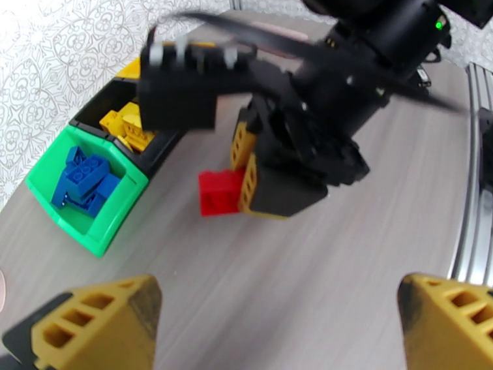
I want to know the distance between the gripper fingertips and the green bin near (x=94, y=234). Use millimeters. Return JSON.
Answer: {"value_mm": 266}
Sideways move to line up with the blue lego near (x=84, y=177), please. Use millimeters. Return JSON. Use signs: + is right.
Answer: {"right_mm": -234}
camera to the blue lego near (x=84, y=177) distance pls
Use millimeters. Return JSON.
Answer: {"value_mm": 270}
